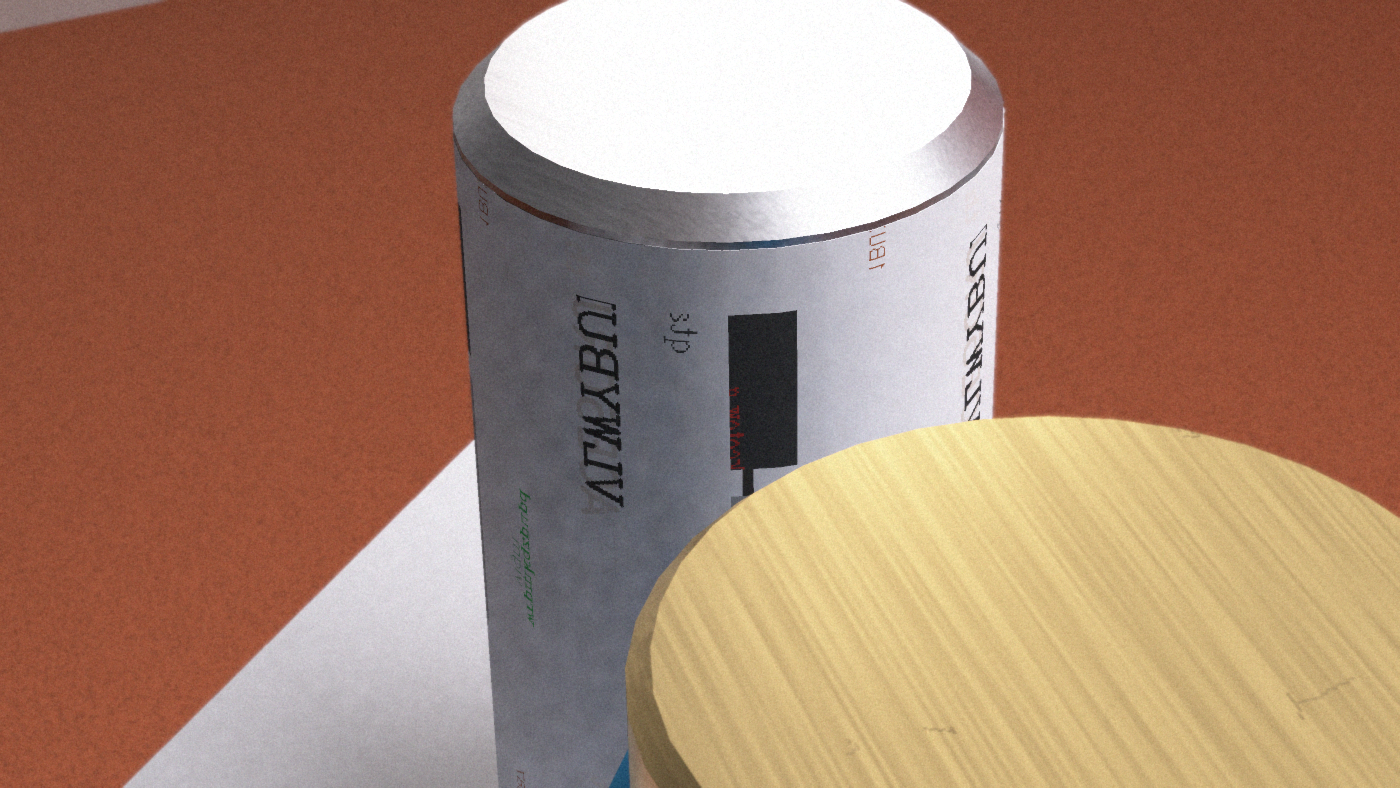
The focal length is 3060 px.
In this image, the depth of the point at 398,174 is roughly 3265 millimetres.
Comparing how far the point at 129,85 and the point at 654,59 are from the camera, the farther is the point at 129,85.
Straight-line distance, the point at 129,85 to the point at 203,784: 3088 millimetres.
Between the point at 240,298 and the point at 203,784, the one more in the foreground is the point at 203,784.
